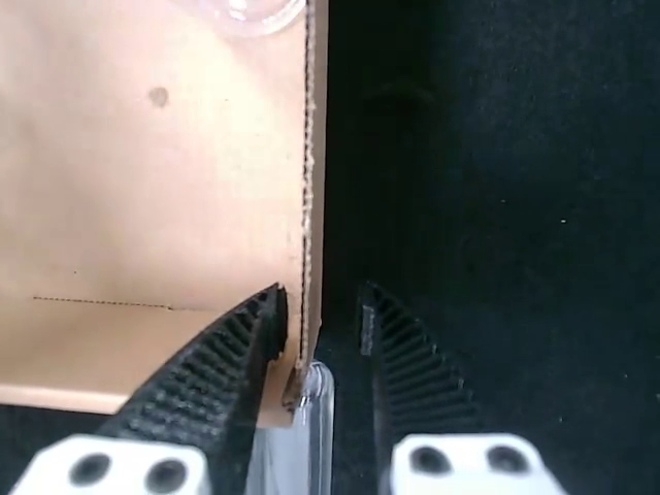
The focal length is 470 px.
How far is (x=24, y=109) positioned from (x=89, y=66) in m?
0.029

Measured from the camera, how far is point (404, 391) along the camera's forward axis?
0.304 feet

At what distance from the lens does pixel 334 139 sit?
143 millimetres

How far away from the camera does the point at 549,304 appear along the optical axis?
14.2 cm

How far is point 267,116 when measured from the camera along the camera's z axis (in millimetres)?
145

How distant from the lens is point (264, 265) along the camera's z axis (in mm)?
151

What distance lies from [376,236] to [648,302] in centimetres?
8.1

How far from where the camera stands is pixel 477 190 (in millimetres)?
140

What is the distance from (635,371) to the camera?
0.463 feet

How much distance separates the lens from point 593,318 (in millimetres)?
141

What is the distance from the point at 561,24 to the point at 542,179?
4.3 cm

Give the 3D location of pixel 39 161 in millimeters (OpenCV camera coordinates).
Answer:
(-96, -27, 159)

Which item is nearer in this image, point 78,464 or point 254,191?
point 78,464

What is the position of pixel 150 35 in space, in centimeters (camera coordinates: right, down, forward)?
(-5.3, -6.4, 14.5)

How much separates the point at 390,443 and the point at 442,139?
91 mm

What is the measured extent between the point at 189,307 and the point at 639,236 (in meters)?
0.139

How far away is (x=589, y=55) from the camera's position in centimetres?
13.1

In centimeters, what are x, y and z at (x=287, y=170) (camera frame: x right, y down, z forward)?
(-1.1, -2.2, 14.6)

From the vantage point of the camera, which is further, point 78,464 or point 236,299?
point 236,299

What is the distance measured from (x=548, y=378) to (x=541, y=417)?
0.013 meters

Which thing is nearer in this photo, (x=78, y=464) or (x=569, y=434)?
(x=78, y=464)
